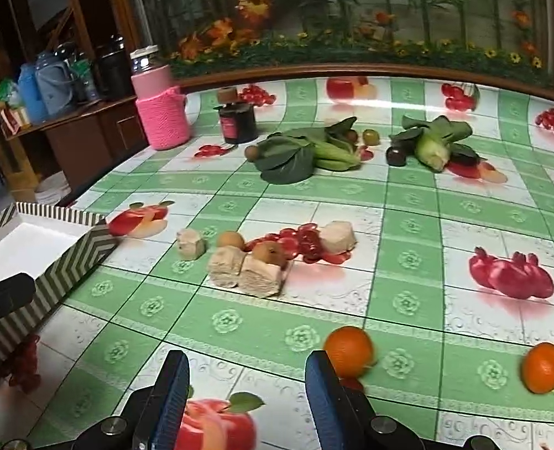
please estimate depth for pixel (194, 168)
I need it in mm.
482 millimetres
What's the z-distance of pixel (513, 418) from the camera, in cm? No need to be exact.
15 centimetres
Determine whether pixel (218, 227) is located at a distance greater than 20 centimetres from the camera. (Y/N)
Y
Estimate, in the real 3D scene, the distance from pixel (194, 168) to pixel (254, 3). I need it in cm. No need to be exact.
102 centimetres
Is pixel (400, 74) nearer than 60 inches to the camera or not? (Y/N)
Y
